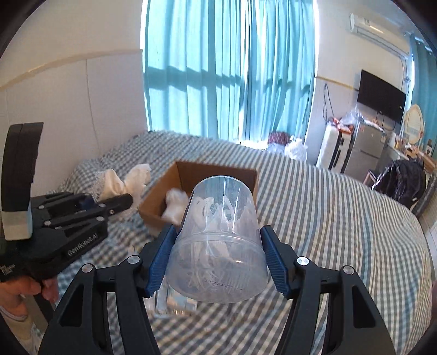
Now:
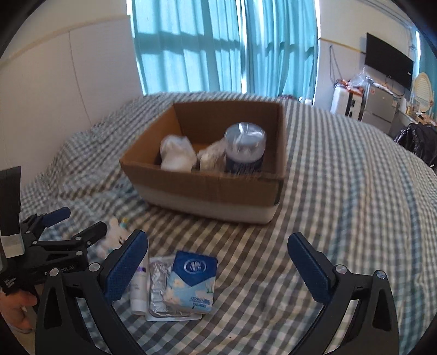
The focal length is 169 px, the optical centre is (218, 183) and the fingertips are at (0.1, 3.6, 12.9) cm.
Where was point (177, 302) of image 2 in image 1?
[175, 304]
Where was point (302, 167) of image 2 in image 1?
[270, 218]
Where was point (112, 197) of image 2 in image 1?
[126, 229]
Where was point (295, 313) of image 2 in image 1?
[249, 318]
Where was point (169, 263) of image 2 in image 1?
[170, 281]
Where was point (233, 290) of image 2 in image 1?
[211, 301]
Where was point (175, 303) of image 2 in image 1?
[173, 304]
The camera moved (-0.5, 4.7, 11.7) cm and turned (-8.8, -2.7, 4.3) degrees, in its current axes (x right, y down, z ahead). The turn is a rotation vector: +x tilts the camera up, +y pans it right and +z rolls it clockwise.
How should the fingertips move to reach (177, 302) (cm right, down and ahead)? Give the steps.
Same point in image 1: (175, 304)
Lens distortion: too large to triangulate
Estimated depth ~ 14.2 cm
Right of the camera ~ -4.3 cm
Down from the camera ~ 12.5 cm
From the fingertips = (right, down, depth) - fingertips = (-4.3, 12.5, 14.2) - (0.1, 3.6, 12.9) = (-4.4, 8.9, 1.3) cm
Would closing now pinch that exact spot? no
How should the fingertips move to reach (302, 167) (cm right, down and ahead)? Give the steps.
Same point in image 1: (270, 218)
Lens distortion: too large to triangulate
Estimated depth ~ 30.0 cm
Right of the camera ~ 16.4 cm
Down from the camera ~ -3.1 cm
From the fingertips = (right, down, depth) - fingertips = (16.4, -3.1, 30.0) - (0.1, 3.6, 12.9) = (16.3, -6.7, 17.1) cm
Would closing now pinch that exact spot? no
